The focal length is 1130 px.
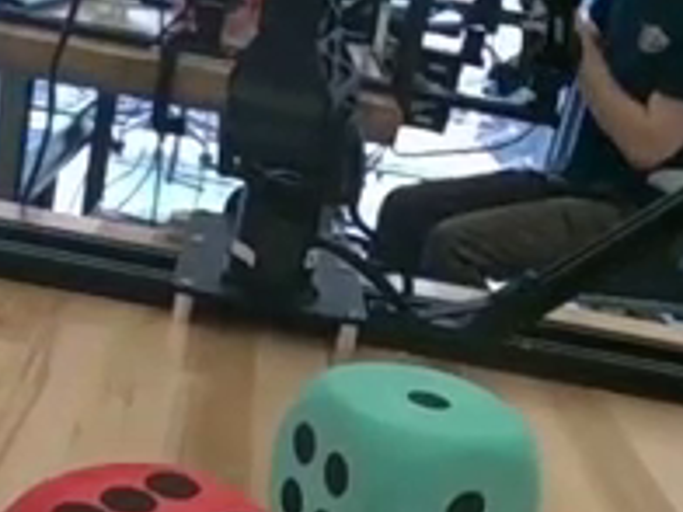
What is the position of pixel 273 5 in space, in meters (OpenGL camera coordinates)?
(-0.043, 0.144, -0.676)

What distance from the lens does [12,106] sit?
2002 mm

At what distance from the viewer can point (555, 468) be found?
2.054ft

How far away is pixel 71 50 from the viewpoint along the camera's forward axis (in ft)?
6.541

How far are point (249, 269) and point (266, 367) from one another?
97 mm

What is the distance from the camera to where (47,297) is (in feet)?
2.311

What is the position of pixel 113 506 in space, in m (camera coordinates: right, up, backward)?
(-0.066, -0.072, -0.315)

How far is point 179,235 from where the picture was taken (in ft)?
2.860

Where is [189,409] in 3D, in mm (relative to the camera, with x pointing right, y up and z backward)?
(-82, -82, -592)

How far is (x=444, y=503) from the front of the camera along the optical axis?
1.388ft

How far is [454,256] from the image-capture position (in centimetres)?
238.8

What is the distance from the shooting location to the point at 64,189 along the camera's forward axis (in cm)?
301.9

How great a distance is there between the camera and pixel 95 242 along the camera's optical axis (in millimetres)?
797
